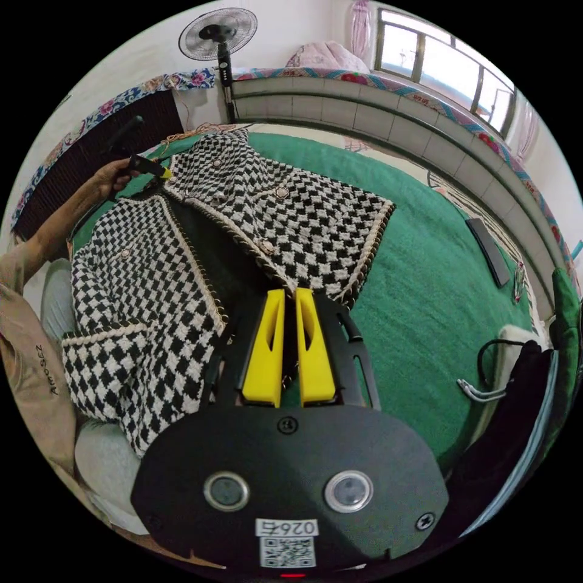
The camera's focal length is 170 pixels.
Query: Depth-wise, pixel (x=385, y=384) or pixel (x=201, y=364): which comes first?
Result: Pixel (x=201, y=364)
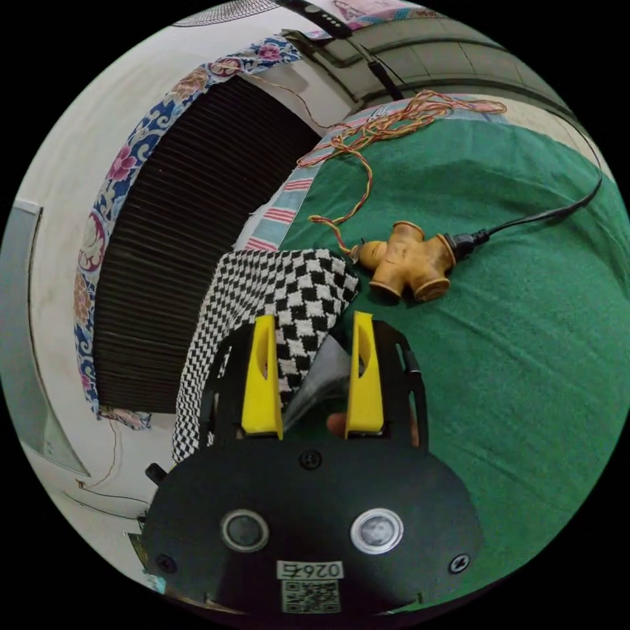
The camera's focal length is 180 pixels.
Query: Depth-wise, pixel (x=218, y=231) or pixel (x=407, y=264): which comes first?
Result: Pixel (x=407, y=264)
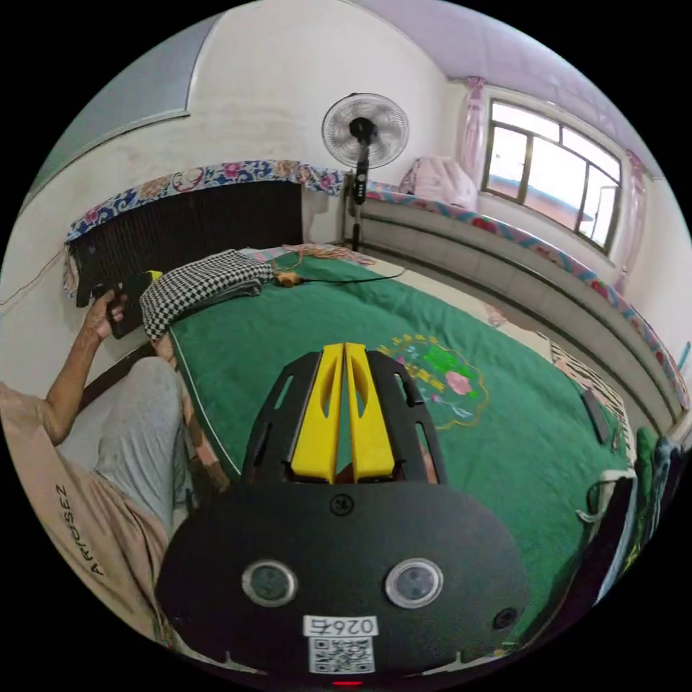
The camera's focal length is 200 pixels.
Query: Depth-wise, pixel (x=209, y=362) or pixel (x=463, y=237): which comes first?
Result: Pixel (x=209, y=362)
